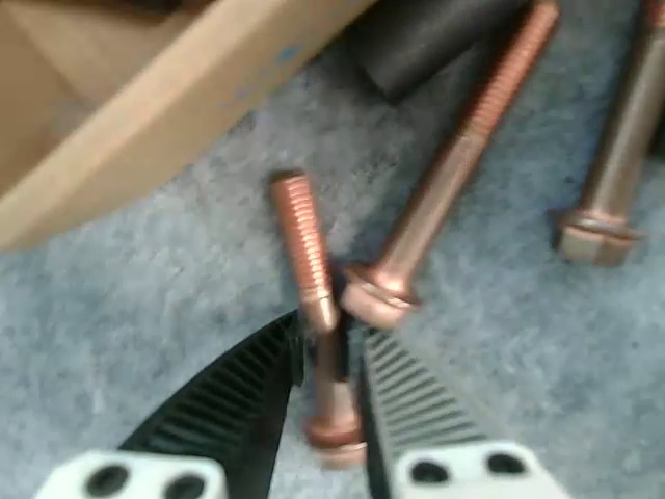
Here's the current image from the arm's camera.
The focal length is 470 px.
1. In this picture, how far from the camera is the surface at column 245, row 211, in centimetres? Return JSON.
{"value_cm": 11.9}
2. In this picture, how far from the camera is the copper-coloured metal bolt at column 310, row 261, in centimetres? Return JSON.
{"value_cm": 12.0}
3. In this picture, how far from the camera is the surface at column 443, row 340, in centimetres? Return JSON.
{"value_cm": 12.5}
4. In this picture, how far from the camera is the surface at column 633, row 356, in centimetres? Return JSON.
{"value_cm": 12.2}
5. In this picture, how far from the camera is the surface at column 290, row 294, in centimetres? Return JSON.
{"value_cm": 12.5}
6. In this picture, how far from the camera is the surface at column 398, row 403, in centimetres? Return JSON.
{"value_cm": 9.4}
